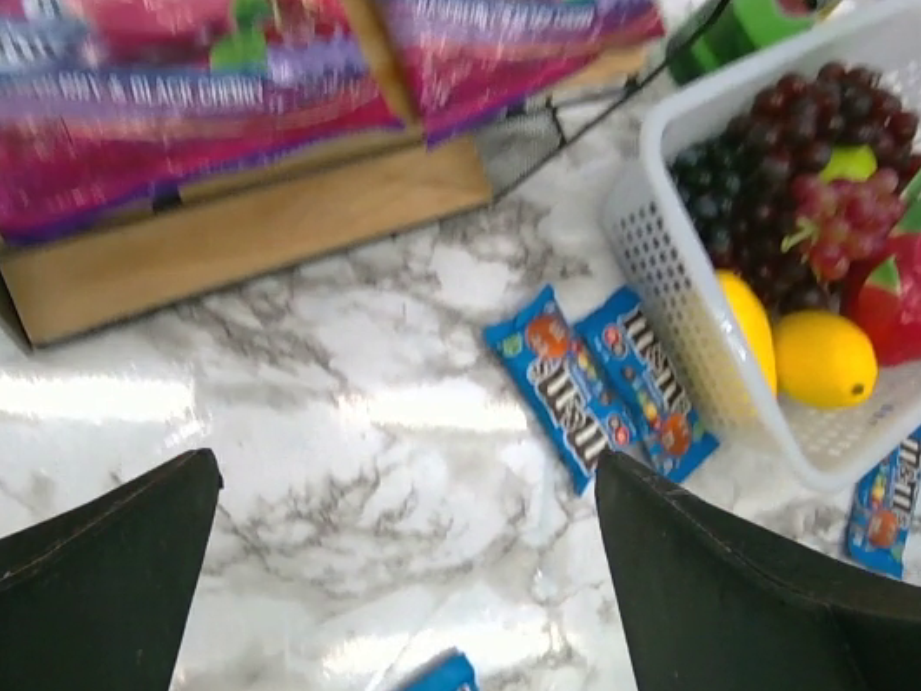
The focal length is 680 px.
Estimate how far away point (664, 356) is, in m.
0.488
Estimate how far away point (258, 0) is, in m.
0.217
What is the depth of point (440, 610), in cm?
42.1
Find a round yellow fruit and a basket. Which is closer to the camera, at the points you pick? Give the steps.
Round yellow fruit: at (828, 363), depth ≈ 45.4 cm
Basket: at (904, 33), depth ≈ 52.3 cm
Compare the depths: 45.4 < 52.3
Closer to the camera: round yellow fruit
